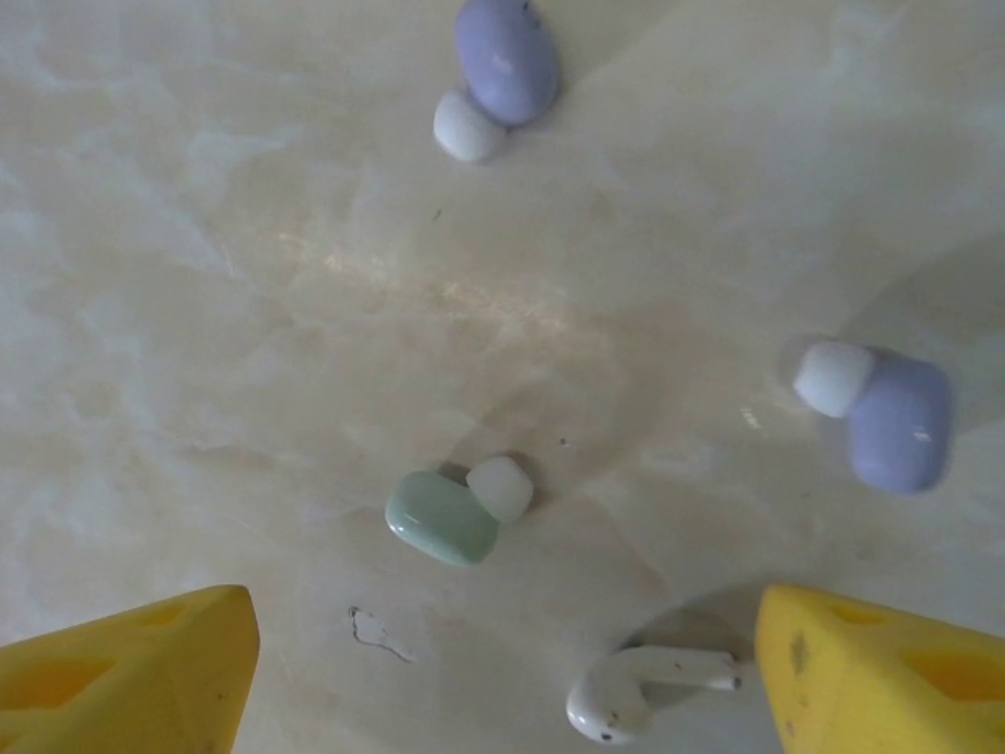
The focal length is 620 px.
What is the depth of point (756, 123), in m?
0.104
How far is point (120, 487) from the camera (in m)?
0.140
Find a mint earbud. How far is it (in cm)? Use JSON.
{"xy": [445, 519], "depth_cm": 11.0}
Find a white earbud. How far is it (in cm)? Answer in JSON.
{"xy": [628, 699], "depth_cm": 11.7}
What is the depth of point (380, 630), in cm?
13.1
